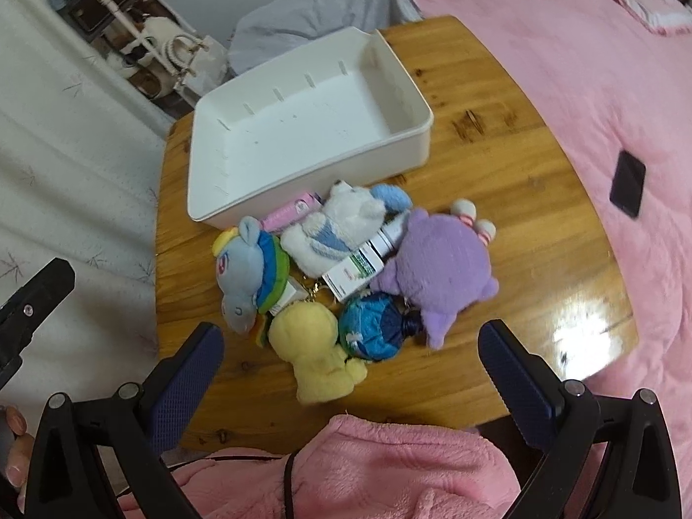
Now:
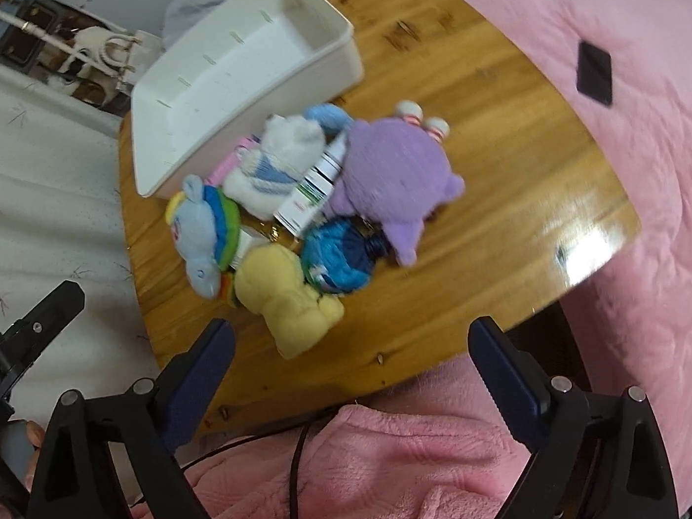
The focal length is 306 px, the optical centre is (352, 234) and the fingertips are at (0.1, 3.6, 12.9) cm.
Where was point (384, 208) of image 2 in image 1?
[429, 298]
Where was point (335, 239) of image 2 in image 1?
[376, 312]
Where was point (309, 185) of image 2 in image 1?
[361, 257]
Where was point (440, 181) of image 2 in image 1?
[480, 283]
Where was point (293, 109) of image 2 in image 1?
[359, 179]
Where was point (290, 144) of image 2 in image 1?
[353, 216]
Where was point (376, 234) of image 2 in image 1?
[412, 315]
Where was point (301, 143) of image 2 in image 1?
[364, 219]
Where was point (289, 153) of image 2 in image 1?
[351, 224]
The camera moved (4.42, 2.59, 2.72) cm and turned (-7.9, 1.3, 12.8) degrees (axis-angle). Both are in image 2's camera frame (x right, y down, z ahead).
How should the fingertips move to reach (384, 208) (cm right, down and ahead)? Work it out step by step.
Same point in image 1: (429, 298)
Lens distortion: too large to triangulate
Depth ≈ 24.7 cm
Right of the camera = (x - centre x) × depth / focal length = (384 - 352) × 24.7 / 306 = 2.6 cm
Down from the camera = (y - centre y) × depth / focal length = (208 - 234) × 24.7 / 306 = -2.1 cm
From the fingertips = (right, down, depth) - fingertips = (2.6, -2.1, 24.7) - (0.1, 3.6, 12.9) = (2.5, -5.7, 11.8) cm
Would the fingertips close on that exact spot? no
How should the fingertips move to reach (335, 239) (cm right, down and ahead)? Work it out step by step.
Same point in image 1: (376, 312)
Lens distortion: small
Without the rotation = (376, 312) rotated by (7.9, -1.3, -12.8) degrees = (380, 262)
Parallax in x = 380 - 335 = 45 px
Pixels from centre = 380 - 352 = 28 px
Depth = (focal length × move right - pixels from centre × move ahead) / parallax = (306 × 4.42 - 28 × 2.72) / 45 = (1352.52 - 76.16) / 45 = 1276.36 / 45 = 28.4 cm
Right of the camera = (x - centre x) × depth / focal length = (335 - 352) × 28.4 / 306 = -1.6 cm
Down from the camera = (y - centre y) × depth / focal length = (239 - 234) × 28.4 / 306 = 0.5 cm
From the fingertips = (right, down, depth) - fingertips = (-1.6, 0.5, 28.4) - (0.1, 3.6, 12.9) = (-1.7, -3.1, 15.5) cm
Would the fingertips close on that exact spot? no
